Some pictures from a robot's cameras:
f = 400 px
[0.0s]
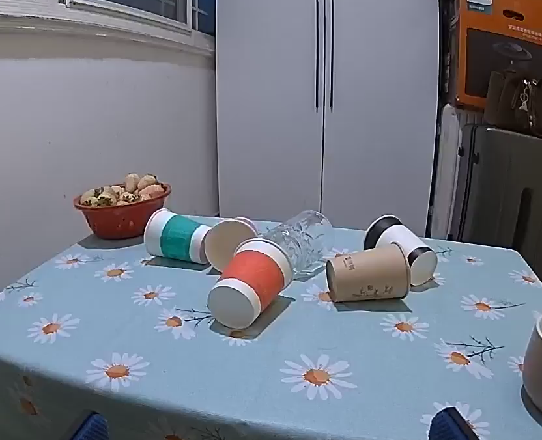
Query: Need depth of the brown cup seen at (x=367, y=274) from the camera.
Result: 0.443 m
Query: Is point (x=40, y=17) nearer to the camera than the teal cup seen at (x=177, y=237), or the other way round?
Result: the teal cup seen at (x=177, y=237)
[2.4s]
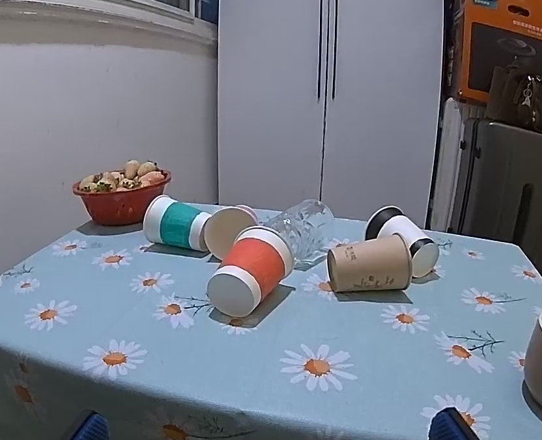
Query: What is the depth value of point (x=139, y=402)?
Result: 0.299 m
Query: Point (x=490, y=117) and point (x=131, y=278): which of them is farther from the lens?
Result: point (x=490, y=117)
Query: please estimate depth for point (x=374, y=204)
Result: 1.825 m
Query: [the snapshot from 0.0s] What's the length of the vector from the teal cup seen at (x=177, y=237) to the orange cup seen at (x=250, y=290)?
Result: 0.203 m
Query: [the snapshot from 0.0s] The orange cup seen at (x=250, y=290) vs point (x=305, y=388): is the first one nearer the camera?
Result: no
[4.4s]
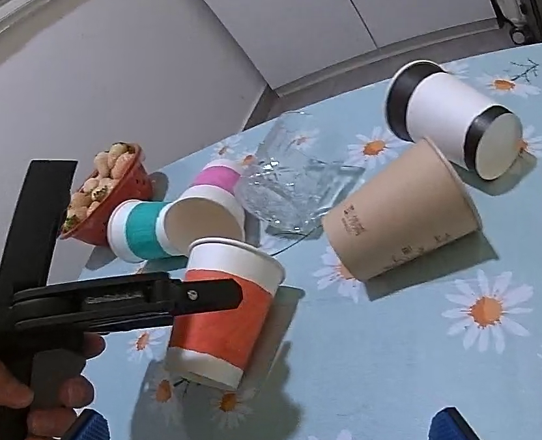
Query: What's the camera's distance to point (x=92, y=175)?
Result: 0.611 m
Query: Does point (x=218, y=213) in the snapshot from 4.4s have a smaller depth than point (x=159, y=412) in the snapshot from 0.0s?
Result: no
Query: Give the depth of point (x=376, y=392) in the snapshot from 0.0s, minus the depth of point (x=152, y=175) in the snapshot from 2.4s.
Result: -0.418 m
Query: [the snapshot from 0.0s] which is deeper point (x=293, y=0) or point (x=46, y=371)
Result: point (x=293, y=0)
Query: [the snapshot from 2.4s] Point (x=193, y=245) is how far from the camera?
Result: 0.554 m
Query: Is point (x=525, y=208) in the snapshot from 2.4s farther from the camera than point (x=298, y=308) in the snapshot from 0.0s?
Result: yes
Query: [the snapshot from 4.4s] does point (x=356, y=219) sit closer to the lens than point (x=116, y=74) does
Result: yes
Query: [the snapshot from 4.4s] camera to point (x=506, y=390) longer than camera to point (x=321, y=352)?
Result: no
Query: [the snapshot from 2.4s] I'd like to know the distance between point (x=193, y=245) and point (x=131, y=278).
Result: 0.101 m
